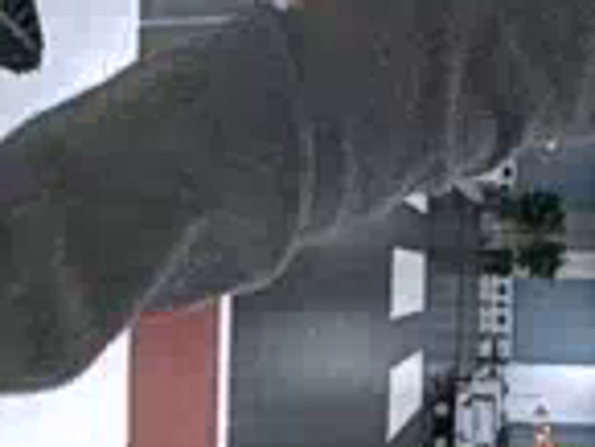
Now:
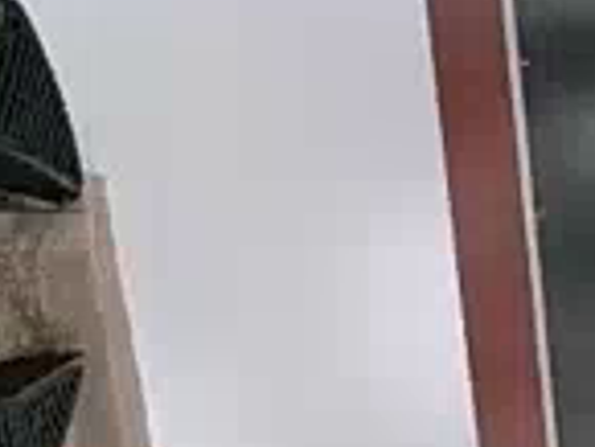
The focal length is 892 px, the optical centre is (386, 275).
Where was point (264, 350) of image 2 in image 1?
out of view
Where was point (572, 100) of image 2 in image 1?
[280, 315]
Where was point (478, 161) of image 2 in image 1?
[179, 363]
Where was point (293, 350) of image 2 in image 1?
out of view
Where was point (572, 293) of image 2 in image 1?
out of view
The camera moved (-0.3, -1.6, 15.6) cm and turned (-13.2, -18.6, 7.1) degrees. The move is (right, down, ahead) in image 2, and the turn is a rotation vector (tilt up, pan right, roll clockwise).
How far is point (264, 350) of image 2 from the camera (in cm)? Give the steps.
Match in image 1: out of view, so can't triangulate
Depth: about 28.6 cm
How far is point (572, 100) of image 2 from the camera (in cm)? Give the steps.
Match in image 1: (280, 315)
Lens distortion: small
Corrected for the turn = (280, 315) rotated by (13.2, 18.6, -7.1) degrees = (567, 100)
Disparity in x = 567 - 572 = -5 px, too small to triangulate
Depth: about 354.3 cm
